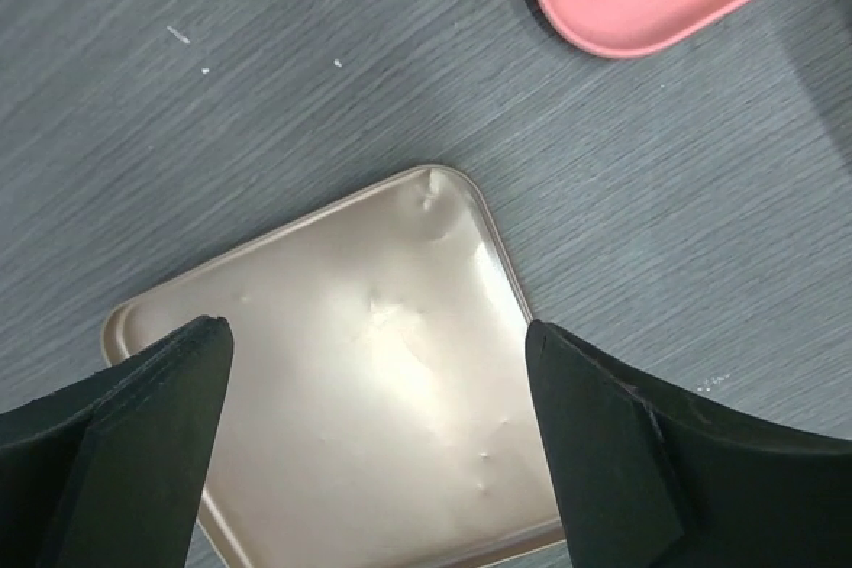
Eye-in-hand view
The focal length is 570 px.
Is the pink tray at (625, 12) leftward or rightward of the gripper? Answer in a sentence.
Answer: The lateral correction needed for the pink tray at (625, 12) is to the right.
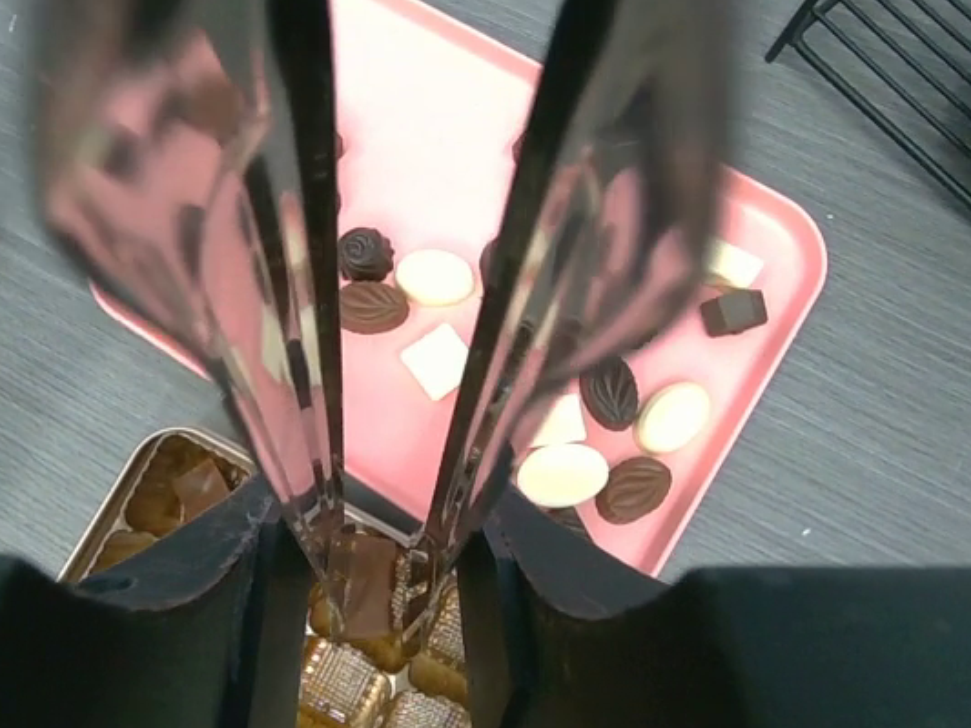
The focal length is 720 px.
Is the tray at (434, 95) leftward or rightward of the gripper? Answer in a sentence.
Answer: The lateral correction needed for the tray at (434, 95) is to the right.
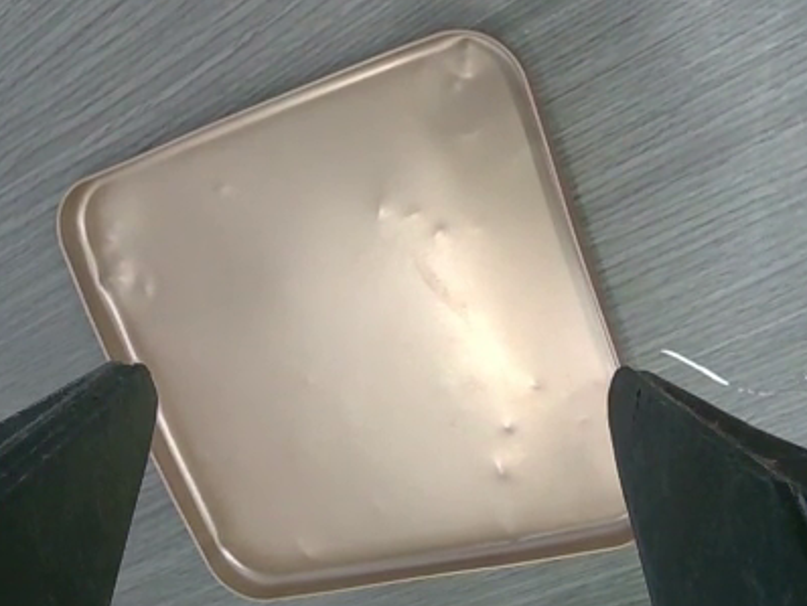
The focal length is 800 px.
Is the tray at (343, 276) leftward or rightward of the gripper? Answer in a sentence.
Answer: The lateral correction needed for the tray at (343, 276) is to the left.
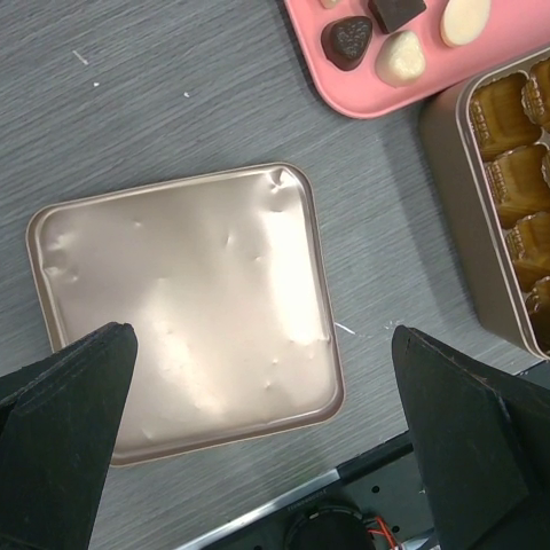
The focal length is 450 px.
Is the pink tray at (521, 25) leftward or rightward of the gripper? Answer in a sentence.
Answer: The lateral correction needed for the pink tray at (521, 25) is to the right.
